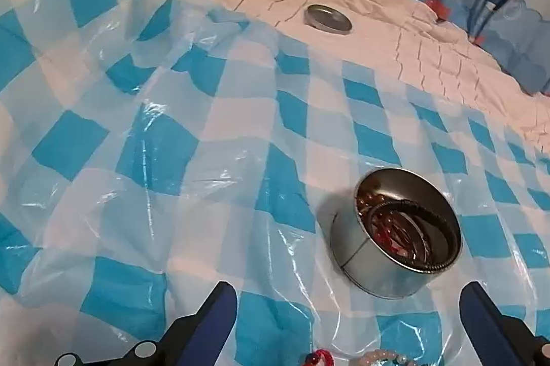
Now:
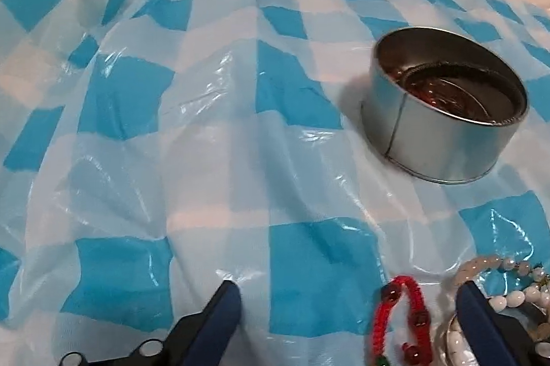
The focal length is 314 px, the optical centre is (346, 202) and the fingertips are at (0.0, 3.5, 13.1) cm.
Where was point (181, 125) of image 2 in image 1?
[197, 197]
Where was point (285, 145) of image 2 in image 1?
[268, 237]
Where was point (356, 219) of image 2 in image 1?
[303, 305]
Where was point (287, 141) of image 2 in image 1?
[270, 234]
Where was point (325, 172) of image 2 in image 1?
[291, 265]
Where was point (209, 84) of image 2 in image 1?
[225, 171]
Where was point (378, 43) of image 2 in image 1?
[360, 178]
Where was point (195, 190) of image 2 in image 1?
[194, 246]
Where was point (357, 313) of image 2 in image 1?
out of view
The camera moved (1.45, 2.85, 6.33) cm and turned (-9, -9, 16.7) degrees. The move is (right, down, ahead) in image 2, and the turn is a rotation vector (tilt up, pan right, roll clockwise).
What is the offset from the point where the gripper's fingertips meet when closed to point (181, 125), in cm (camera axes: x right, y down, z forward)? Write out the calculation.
Same point in image 1: (197, 197)
Lens distortion: too large to triangulate
Estimated depth ≈ 14.1 cm
Right of the camera ≈ -8.4 cm
Down from the camera ≈ -3.9 cm
From the fingertips = (right, down, depth) − fingertips = (-8.4, -3.9, 14.1) − (0.0, 3.5, 13.1) = (-8.4, -7.4, 1.0) cm
If I closed now, would that point be between the fingertips? no
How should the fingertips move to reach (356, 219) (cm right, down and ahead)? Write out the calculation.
Same point in image 1: (303, 305)
Lens distortion: too large to triangulate
Estimated depth ≈ 14.5 cm
Right of the camera = (x − centre x) × depth / focal length = (356 − 346) × 14.5 / 314 = 0.5 cm
Down from the camera = (y − centre y) × depth / focal length = (219 − 202) × 14.5 / 314 = 0.8 cm
From the fingertips = (right, down, depth) − fingertips = (0.5, 0.8, 14.5) − (0.0, 3.5, 13.1) = (0.5, -2.7, 1.4) cm
If I closed now, would that point be between the fingertips? no
